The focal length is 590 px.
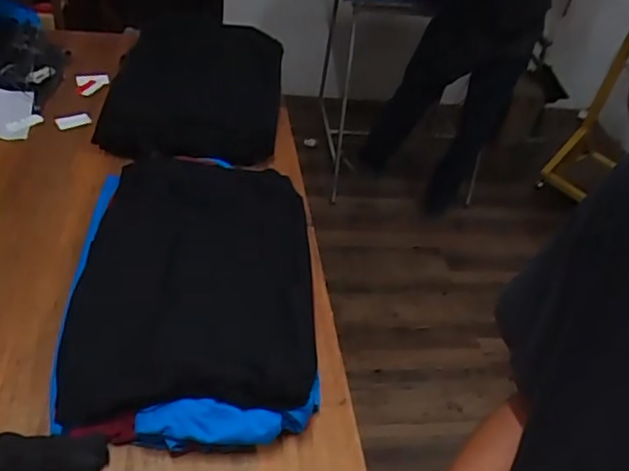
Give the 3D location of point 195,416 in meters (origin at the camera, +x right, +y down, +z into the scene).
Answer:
(-0.149, 0.227, 0.729)

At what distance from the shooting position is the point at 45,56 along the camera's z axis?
4.390 feet

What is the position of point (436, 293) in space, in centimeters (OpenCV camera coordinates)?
(44.6, 21.3, 213.8)

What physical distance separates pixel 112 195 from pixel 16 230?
0.553 ft

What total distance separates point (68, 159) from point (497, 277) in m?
1.61

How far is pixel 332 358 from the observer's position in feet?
2.88

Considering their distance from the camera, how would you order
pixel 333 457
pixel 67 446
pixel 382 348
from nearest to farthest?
pixel 67 446, pixel 333 457, pixel 382 348

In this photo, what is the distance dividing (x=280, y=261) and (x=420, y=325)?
44.32 inches

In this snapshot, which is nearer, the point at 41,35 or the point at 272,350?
the point at 272,350

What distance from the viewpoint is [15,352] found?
80.5 cm

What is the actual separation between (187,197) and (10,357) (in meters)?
0.40

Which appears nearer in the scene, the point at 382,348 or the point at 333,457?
the point at 333,457

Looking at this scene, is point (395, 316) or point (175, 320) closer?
point (175, 320)

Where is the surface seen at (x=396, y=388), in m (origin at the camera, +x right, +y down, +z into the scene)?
(0.255, 0.475, 1.814)

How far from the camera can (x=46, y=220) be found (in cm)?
100.5

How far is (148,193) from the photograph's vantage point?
3.436ft

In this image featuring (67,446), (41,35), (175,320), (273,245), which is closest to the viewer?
(67,446)

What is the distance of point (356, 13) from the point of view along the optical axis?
2300mm

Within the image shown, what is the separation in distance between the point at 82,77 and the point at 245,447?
98.6 centimetres

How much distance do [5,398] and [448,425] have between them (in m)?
1.32

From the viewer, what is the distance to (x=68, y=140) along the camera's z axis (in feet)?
3.89

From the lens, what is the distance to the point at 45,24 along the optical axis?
1.45m

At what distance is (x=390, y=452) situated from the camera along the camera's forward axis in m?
1.64
